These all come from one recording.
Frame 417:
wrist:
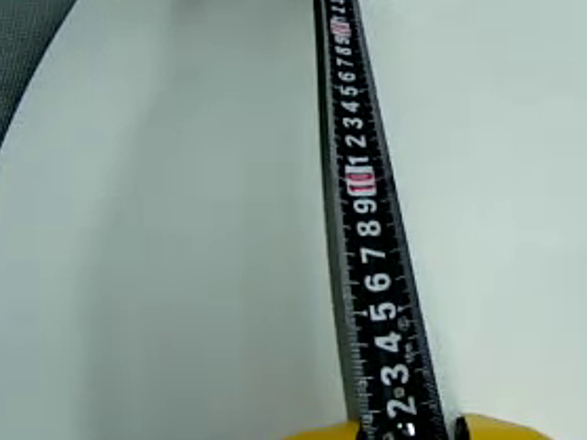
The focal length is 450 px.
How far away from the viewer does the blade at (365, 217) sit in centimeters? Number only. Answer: 14.9
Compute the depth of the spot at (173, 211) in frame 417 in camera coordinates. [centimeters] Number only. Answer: 18.6
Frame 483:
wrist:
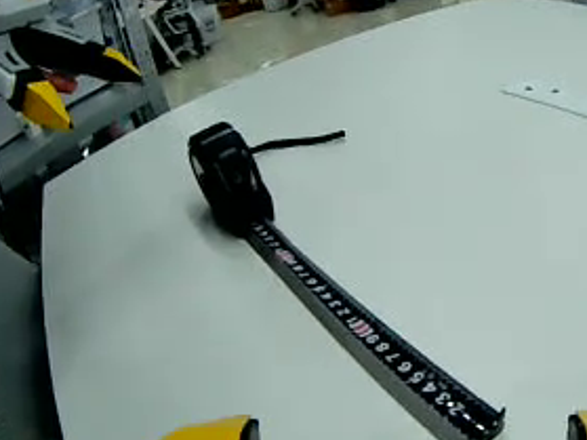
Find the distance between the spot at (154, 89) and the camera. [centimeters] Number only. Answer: 114.0
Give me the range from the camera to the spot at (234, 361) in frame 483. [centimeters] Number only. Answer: 28.8
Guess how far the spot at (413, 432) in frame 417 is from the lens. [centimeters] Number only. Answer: 10.8
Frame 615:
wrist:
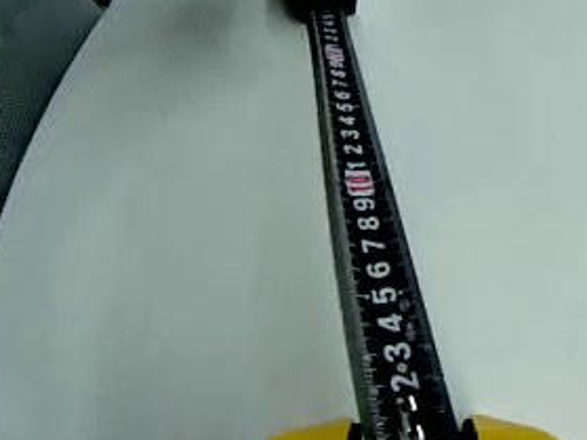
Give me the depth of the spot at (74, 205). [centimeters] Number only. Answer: 22.4
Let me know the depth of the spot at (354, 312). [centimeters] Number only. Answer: 13.6
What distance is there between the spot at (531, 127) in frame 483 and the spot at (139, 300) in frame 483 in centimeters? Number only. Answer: 42.4
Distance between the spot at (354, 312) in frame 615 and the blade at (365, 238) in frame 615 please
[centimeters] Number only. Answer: 2.9
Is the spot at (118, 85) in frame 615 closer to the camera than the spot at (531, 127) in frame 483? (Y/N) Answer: Y
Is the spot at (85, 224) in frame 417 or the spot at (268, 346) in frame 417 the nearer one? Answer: spot at (268, 346) in frame 417
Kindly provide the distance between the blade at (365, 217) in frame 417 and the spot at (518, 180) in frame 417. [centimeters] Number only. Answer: 6.8
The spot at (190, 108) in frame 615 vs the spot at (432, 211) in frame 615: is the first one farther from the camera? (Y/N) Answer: Y
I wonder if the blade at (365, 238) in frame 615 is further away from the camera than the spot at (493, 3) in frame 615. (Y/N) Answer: N
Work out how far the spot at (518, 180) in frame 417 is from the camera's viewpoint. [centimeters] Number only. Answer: 16.1
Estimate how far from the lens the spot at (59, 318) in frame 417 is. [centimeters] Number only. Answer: 17.2
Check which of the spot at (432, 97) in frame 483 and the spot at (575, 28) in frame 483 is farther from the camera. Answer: spot at (575, 28) in frame 483
